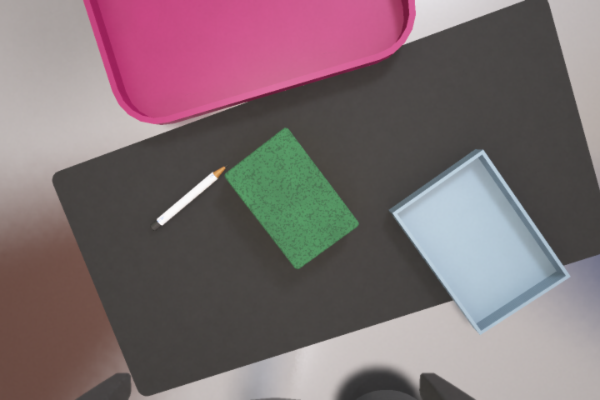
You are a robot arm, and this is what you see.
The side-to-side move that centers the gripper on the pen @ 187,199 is 84 millimetres left.
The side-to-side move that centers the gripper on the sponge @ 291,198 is 14 millimetres right.
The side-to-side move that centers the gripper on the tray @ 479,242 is 192 millimetres right.
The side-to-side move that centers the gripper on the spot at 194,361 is 82 millimetres left.
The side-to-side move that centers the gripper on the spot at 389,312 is 112 millimetres right.
